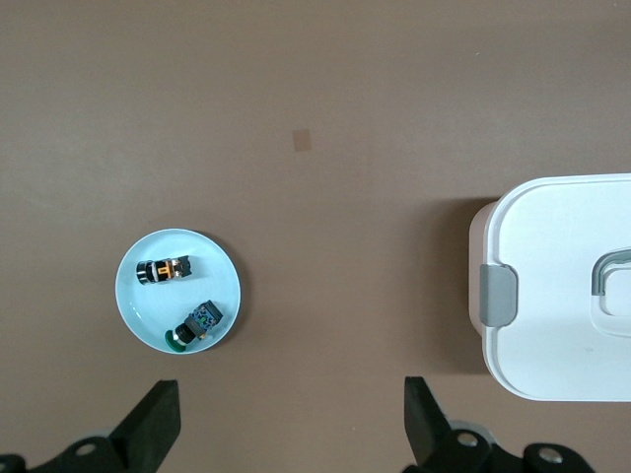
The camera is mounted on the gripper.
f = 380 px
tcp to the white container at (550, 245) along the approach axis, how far around 0.225 m
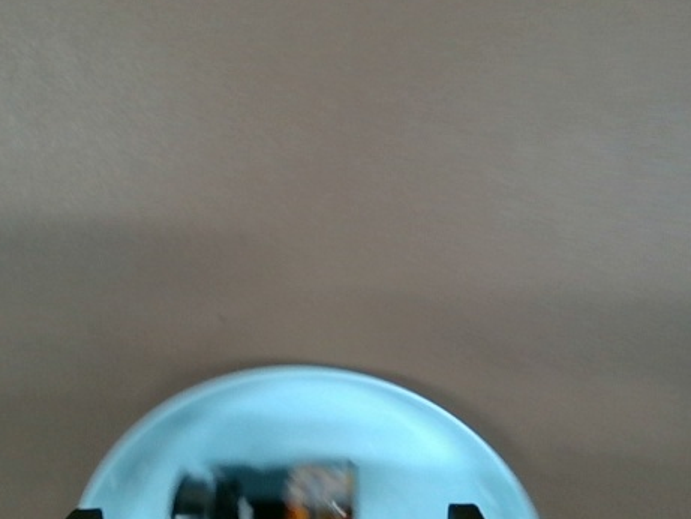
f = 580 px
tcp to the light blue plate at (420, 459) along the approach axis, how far around 0.063 m
